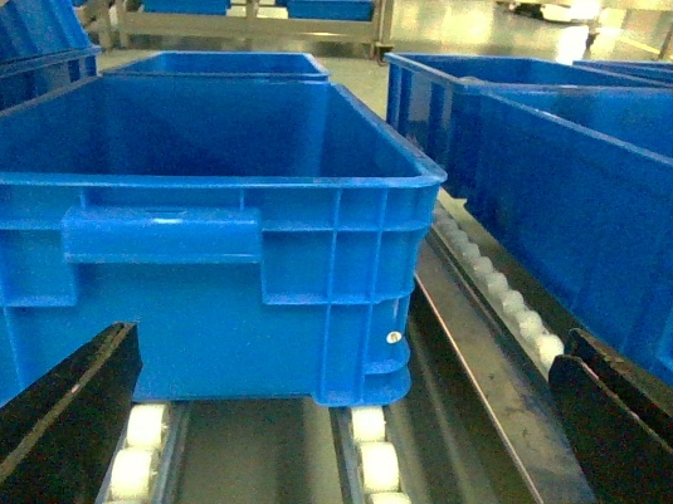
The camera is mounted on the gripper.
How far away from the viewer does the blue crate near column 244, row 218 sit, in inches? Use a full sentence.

The z-distance from the camera to the blue crate near column 244, row 218 is 10.5 inches.

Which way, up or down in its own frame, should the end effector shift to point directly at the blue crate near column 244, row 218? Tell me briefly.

The gripper should go down.

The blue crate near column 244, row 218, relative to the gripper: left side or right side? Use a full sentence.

In this image, the blue crate near column 244, row 218 sits on the gripper's left.

